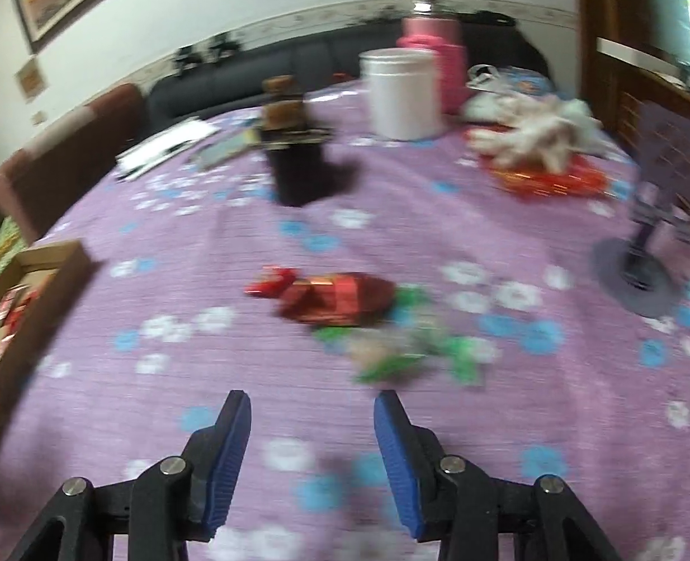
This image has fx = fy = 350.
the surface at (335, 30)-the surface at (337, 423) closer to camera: The surface at (337, 423)
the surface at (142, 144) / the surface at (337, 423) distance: 0.726m
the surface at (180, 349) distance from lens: 0.208m
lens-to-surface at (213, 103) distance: 1.317m
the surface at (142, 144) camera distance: 0.610m
